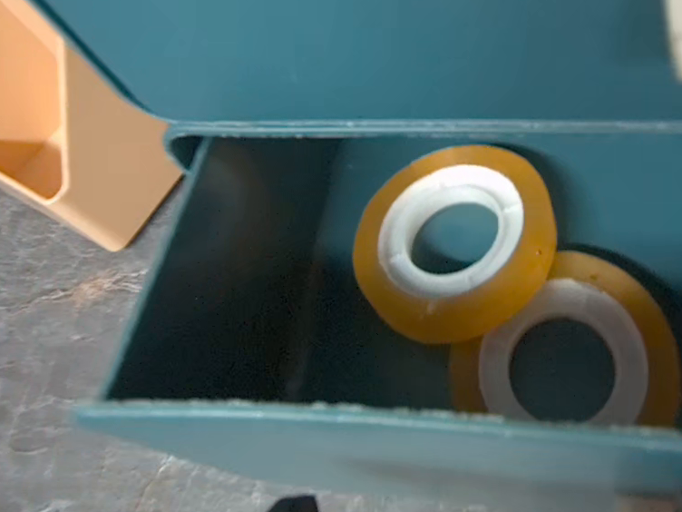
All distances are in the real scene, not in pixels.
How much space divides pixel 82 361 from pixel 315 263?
0.162 meters

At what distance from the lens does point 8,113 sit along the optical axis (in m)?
0.332

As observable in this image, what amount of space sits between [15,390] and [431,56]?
0.883 ft

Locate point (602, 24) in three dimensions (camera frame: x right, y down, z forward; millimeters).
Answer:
(34, -28, 71)

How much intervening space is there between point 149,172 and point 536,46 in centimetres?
24.9

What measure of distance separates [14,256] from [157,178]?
0.261 feet

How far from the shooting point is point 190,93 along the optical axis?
10.6 cm

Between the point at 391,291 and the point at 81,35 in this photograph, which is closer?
the point at 81,35

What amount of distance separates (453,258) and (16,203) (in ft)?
0.894

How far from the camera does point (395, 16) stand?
80 millimetres

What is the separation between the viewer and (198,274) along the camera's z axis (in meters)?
0.133

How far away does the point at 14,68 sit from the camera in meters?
0.325

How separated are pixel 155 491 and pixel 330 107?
199mm

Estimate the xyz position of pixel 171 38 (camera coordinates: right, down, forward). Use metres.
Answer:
(-0.024, -0.030, 0.095)

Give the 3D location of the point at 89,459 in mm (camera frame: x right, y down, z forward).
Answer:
(-91, 71, 275)

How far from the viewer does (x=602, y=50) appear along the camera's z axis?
0.248ft

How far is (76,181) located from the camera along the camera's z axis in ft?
0.906

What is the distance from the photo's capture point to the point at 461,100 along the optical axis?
9.2cm

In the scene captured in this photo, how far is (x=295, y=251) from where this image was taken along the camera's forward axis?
16.6 cm
